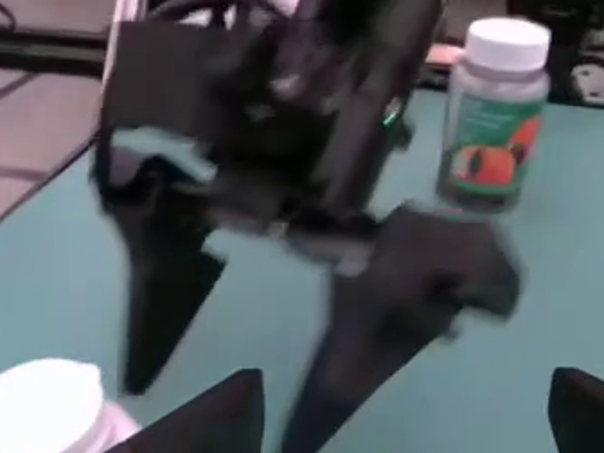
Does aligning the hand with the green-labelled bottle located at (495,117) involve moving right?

yes

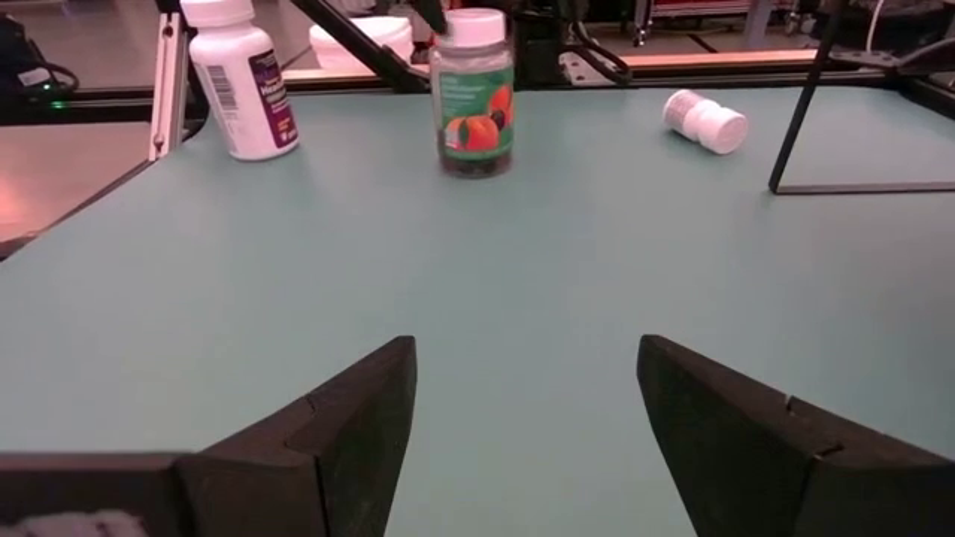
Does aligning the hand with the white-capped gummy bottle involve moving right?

no

